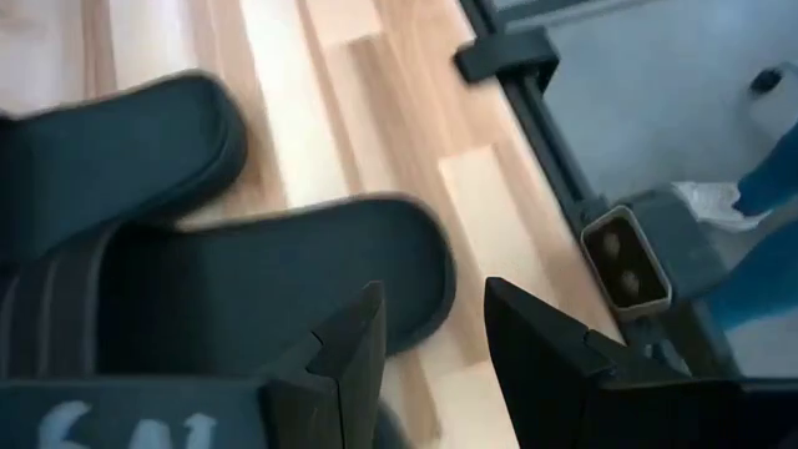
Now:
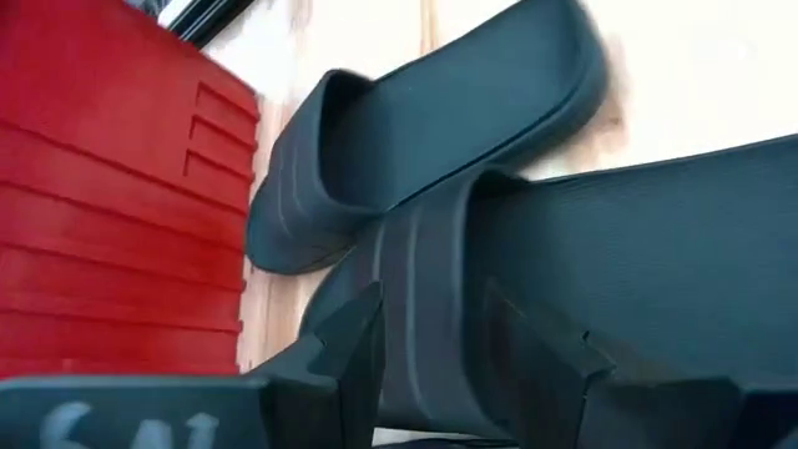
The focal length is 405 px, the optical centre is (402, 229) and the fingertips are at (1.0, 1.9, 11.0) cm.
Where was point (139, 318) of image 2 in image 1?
out of view
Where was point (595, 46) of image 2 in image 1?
[232, 124]
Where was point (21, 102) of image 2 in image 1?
out of view
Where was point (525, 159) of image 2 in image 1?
[186, 208]
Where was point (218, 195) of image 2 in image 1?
out of view
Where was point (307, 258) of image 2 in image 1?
out of view
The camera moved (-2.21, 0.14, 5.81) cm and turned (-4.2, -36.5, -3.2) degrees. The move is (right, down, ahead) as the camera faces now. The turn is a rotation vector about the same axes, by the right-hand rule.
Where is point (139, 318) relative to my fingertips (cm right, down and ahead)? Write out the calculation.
Same point in image 1: out of view, so can't triangulate
Depth ≈ 24.1 cm
Right of the camera ≈ -15.8 cm
Down from the camera ≈ 5.4 cm
From the fingertips = (right, down, depth) - fingertips = (-15.8, 5.4, 24.1) - (1.0, 1.9, 11.0) = (-16.8, 3.5, 13.1) cm
Between the fingers? no
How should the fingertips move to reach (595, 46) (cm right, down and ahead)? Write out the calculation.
Same point in image 1: (232, 124)
Lens distortion: small
Without the rotation = (232, 124) rotated by (4.2, 36.5, 3.2) degrees = (507, 95)
Disparity in x = 507 - 595 = -88 px
Pixels from centre = 507 - 402 = 105 px
Depth = (focal length * move right - pixels from centre * move ahead) / disparity = (405 * (-2.21) - 105 * 5.81) / (-88) = (-895.05 - 610.05) / (-88) = -1505.1 / (-88) = 17.1 cm
Right of the camera ≈ 8.2 cm
Down from the camera ≈ -7.8 cm
From the fingertips = (right, down, depth) - fingertips = (8.2, -7.8, 17.1) - (1.0, 1.9, 11.0) = (7.2, -9.7, 6.1) cm
Between the fingers? no
